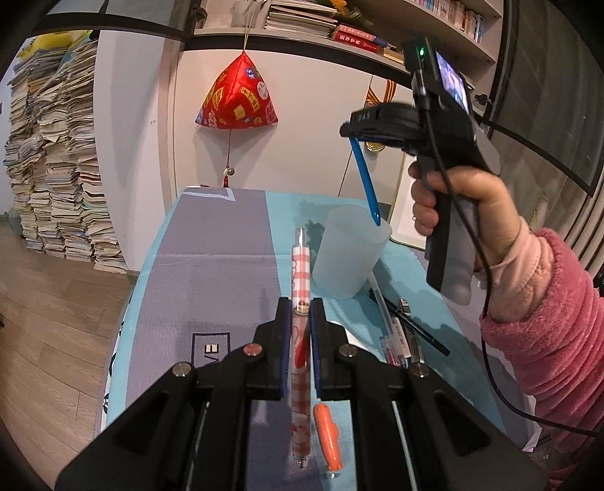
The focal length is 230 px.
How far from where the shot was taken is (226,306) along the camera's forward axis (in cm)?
24.2

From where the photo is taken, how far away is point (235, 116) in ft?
1.35

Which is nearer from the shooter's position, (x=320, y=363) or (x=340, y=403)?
(x=320, y=363)

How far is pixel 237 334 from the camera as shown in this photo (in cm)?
22.0

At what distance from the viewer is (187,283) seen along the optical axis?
25.1 cm

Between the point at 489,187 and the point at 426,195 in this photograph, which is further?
the point at 426,195

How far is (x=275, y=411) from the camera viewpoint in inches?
6.53

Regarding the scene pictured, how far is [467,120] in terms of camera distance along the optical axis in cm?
10.1

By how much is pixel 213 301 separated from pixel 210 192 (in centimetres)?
25.7

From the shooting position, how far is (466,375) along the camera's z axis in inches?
8.30

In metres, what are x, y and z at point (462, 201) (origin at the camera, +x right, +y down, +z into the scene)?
(0.114, -0.033, 0.136)

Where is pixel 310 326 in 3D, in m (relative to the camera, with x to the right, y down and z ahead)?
(0.003, 0.038, 0.105)

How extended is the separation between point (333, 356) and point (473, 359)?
30.0 cm

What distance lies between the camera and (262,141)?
58.4cm

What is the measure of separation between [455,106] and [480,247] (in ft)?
0.33

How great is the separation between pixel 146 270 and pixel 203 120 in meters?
0.41

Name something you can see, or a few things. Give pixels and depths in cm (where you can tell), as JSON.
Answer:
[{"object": "pink-checked pen", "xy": [301, 280], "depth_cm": 12.1}, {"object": "blue plastic pen", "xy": [365, 179]}, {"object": "frosted plastic cup", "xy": [349, 253], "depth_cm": 24.0}, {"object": "desk", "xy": [211, 272], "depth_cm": 27.4}]

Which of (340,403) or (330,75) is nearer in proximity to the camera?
(340,403)
